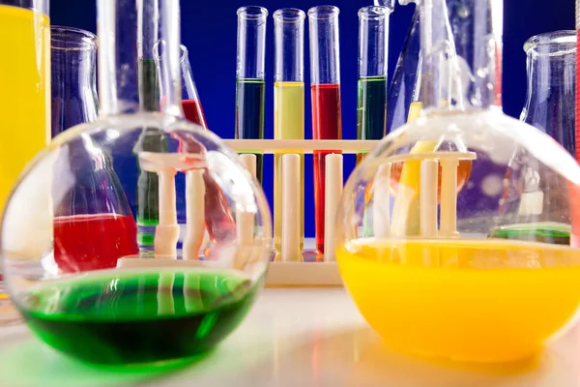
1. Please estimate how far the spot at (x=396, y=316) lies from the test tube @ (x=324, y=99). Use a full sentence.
The estimated distance from the test tube @ (x=324, y=99) to the spot at (x=396, y=316) is 20.9 centimeters.
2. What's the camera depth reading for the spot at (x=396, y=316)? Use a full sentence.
Seen from the camera, the spot at (x=396, y=316) lies at a depth of 31.5 centimeters.
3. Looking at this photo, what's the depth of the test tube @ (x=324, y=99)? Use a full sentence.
The camera's distance to the test tube @ (x=324, y=99) comes out to 49.2 centimeters.
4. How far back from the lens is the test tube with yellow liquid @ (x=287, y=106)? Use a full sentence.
Looking through the camera, the test tube with yellow liquid @ (x=287, y=106) is about 48.6 centimeters away.
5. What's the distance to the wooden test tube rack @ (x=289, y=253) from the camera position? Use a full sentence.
The distance from the camera to the wooden test tube rack @ (x=289, y=253) is 43.9 centimeters.
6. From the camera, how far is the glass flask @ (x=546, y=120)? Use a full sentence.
The z-distance from the camera to the glass flask @ (x=546, y=120) is 48.7 centimeters.
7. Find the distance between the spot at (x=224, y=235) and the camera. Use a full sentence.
The spot at (x=224, y=235) has a depth from the camera of 33.5 centimeters.
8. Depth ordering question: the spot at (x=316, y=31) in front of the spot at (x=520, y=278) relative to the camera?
no
